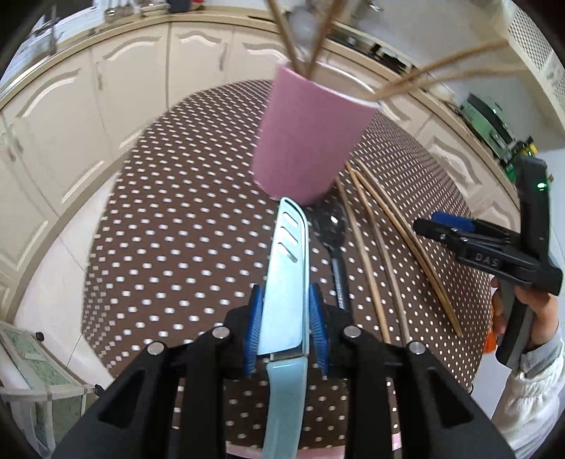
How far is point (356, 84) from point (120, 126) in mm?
1093

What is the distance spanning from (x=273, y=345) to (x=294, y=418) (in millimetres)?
48

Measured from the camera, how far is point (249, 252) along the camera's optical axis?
0.16 meters

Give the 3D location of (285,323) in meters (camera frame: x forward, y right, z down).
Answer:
(0.110, 0.001, 0.047)

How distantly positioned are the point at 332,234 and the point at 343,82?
0.441 ft

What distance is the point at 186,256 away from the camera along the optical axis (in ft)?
0.47

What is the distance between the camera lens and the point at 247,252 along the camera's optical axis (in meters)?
0.16

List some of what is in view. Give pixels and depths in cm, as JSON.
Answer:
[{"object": "black fork", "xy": [333, 229], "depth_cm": 18.7}, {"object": "pale blue knife", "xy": [288, 261], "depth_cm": 12.7}, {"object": "pink cup", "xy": [311, 141], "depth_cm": 13.4}]

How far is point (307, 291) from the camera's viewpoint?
12.0 centimetres

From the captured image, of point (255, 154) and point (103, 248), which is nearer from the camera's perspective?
point (103, 248)

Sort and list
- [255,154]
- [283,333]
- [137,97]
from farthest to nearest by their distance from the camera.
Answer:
[137,97] > [255,154] > [283,333]

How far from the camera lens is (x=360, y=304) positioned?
0.533 feet

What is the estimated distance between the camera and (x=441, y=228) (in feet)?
0.53

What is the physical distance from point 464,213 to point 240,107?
427 mm

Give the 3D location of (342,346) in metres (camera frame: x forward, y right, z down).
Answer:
(0.073, 0.022, 0.042)

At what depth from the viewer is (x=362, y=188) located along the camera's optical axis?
234mm

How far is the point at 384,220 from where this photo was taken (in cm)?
21.8

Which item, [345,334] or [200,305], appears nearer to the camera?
[345,334]
